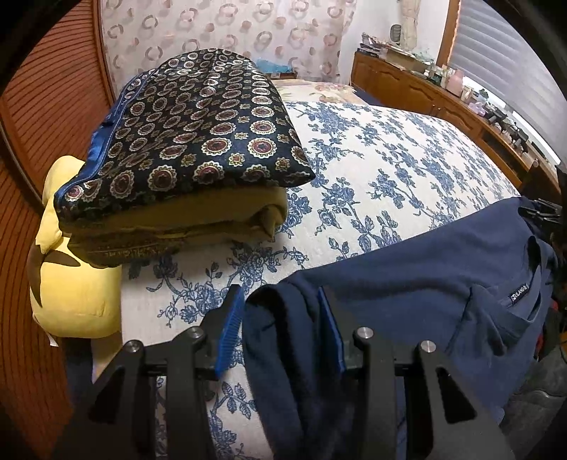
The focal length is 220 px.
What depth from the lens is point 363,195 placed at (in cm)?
18.3

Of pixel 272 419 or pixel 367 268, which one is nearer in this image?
pixel 272 419

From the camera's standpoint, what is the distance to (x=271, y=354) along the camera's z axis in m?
0.10

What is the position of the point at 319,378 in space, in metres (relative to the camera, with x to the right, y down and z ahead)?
(0.019, 0.072, 0.091)

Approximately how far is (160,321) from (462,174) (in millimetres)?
404

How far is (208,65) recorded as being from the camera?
21.4 cm

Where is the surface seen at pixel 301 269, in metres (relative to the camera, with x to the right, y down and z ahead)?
(0.013, 0.022, 0.138)

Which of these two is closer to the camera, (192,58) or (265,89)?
(265,89)

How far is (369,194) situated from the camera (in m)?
0.18

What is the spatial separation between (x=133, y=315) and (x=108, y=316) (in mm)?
243

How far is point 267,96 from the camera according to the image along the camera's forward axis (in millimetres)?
143

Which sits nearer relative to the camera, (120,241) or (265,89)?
(120,241)

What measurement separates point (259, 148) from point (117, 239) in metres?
0.11

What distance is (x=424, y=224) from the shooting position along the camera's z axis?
17.0 centimetres

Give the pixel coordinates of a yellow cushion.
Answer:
[71, 283]

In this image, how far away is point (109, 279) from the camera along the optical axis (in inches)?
10.53

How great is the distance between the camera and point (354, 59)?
5.310ft

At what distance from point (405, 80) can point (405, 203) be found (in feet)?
5.94
